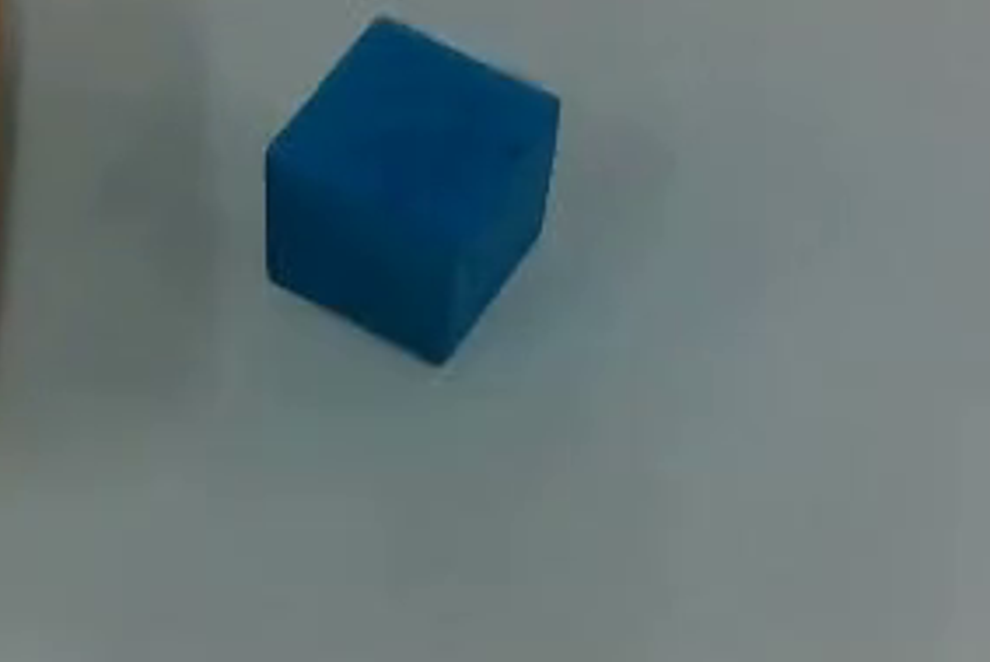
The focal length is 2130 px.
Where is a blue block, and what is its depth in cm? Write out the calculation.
Pixel: (407, 183)
Endpoints: (343, 314), (471, 57)
Size in pixels = √((471 − 343)² + (314 − 57)²) = 287 px
True size ≈ 6.6 cm
Depth = focal length × true size ÷ size in pixels = 2130 × 6.6 ÷ 287 = 49.0 cm
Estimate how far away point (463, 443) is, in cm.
49.6
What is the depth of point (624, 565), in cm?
47.9
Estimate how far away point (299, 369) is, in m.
0.507
